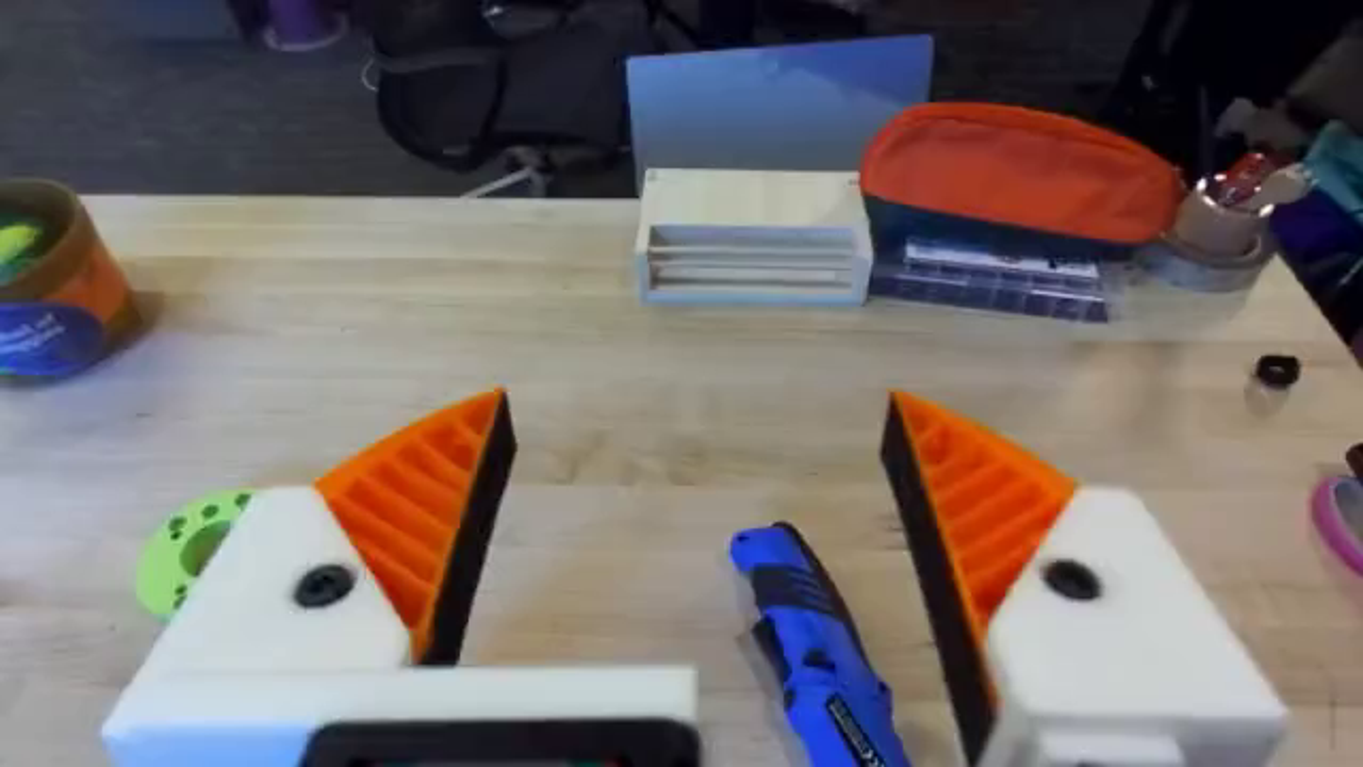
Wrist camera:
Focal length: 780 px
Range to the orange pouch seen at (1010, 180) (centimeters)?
The orange pouch seen at (1010, 180) lies at roughly 59 centimeters from the camera.
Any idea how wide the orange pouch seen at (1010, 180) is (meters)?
To fit around the orange pouch seen at (1010, 180), the fingers should spread 0.11 meters.
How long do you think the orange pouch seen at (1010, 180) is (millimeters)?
The actual length of the orange pouch seen at (1010, 180) is close to 232 millimeters.
